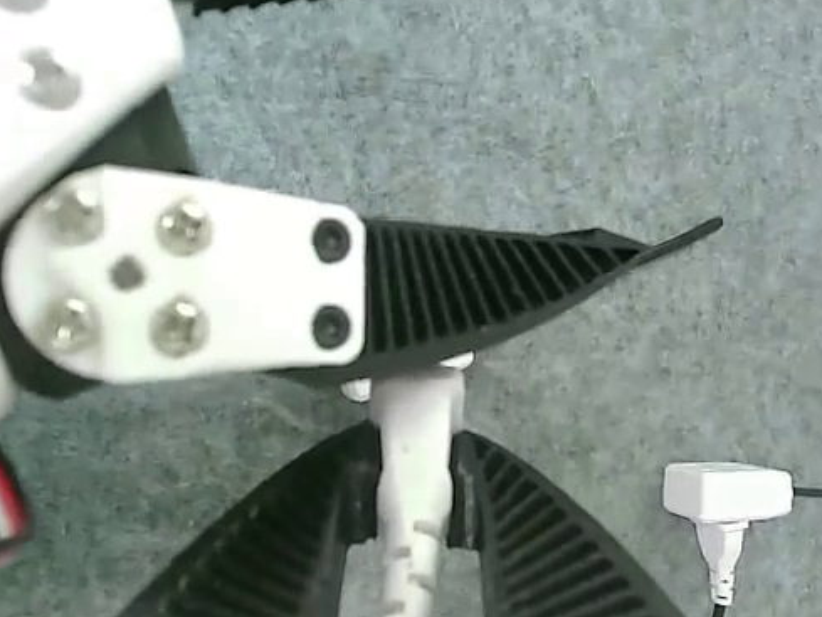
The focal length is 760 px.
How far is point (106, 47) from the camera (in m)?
0.065
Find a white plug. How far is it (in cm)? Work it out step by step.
Location: (416, 486)
Edges: (377, 505), (451, 505)
Size in the image = 451 - 377 = 74 px
Actual size: about 1.2 cm
Depth = focal length * actual size / size in the image = 760 * 1.2 / 74 = 12.3 cm
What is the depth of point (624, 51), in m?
0.323
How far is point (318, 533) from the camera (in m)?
0.101
